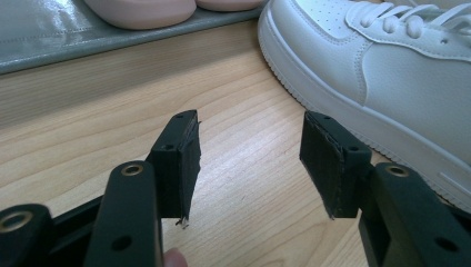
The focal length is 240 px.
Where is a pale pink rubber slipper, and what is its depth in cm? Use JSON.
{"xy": [130, 13], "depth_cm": 18.6}
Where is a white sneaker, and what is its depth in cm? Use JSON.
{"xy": [368, 59], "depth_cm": 17.5}
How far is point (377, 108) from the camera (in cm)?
18.1
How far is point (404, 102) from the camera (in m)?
0.171
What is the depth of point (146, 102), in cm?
17.6
